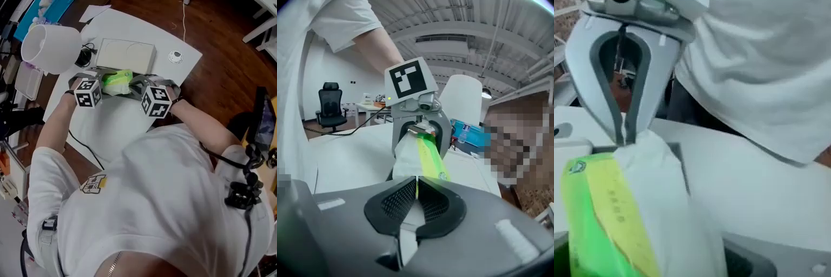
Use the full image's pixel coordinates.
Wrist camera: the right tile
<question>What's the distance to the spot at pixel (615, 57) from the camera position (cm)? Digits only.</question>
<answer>12.2</answer>
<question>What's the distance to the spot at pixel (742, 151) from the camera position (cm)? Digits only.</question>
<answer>28.8</answer>
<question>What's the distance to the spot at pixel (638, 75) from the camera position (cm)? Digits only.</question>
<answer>10.8</answer>
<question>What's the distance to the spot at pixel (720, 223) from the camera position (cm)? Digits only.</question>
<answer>19.5</answer>
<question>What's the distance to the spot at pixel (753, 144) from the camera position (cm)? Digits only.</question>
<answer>30.7</answer>
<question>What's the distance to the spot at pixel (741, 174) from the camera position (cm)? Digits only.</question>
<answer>25.6</answer>
